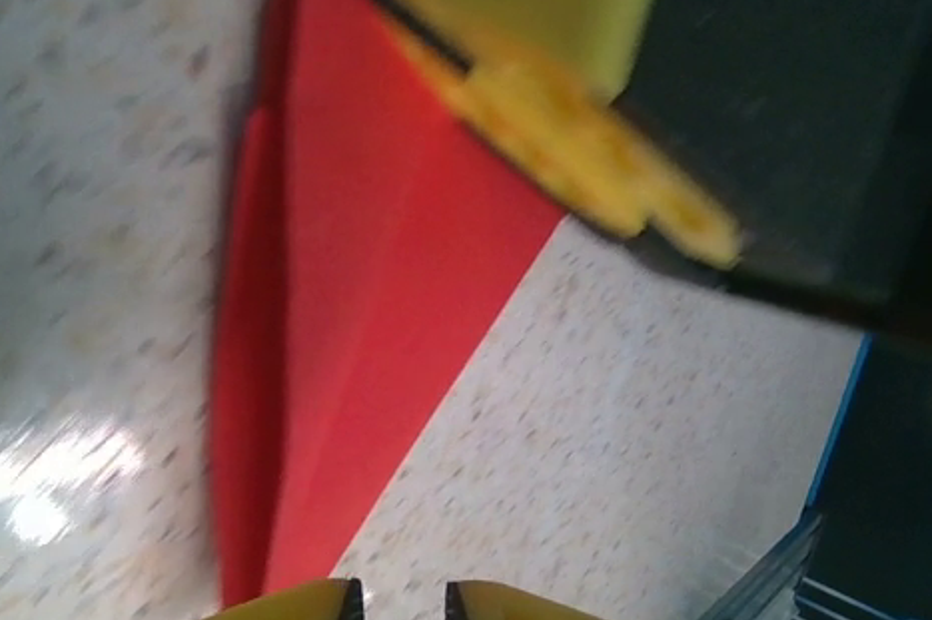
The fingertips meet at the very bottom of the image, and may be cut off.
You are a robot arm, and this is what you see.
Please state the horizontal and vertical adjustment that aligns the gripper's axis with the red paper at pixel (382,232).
0.4 centimetres to the left and 2.6 centimetres up.
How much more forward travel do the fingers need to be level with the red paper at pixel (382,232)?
Roughly 6.2 centimetres.
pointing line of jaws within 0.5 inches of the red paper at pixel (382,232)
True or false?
false
